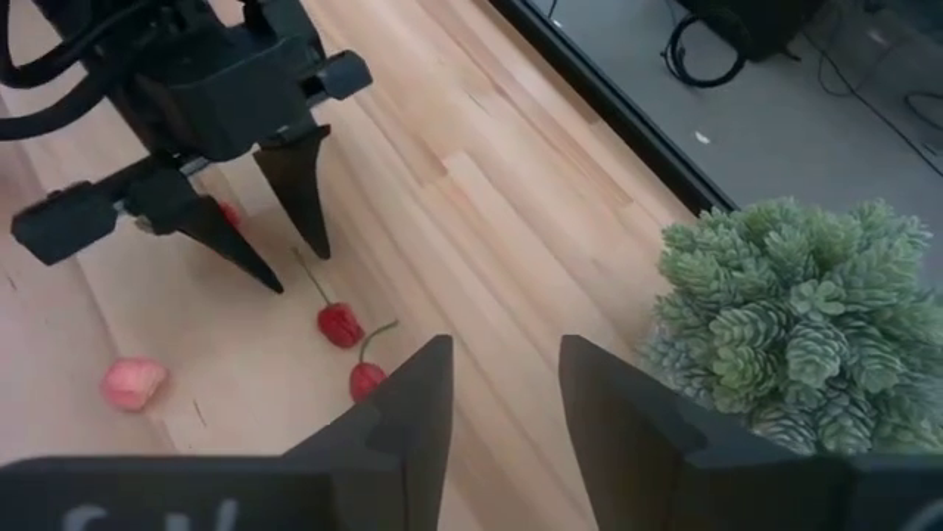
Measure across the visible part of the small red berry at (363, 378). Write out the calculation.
Physical size ≈ 2.0 cm
Endpoints: (350, 392), (376, 366)
Apparent size = √((376 − 350)² + (392 − 366)²) = 37 px
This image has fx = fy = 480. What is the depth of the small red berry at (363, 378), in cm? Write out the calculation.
Depth = focal length × physical size / apparent size = 480 × 2.0 / 37 = 25.9 cm
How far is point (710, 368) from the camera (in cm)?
22.5
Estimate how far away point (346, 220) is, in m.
0.32
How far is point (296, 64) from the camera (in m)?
0.19
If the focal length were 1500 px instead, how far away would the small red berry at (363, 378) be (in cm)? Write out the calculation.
Depth = focal length × physical size / apparent size = 1500 × 2.0 / 37 = 81.1 cm
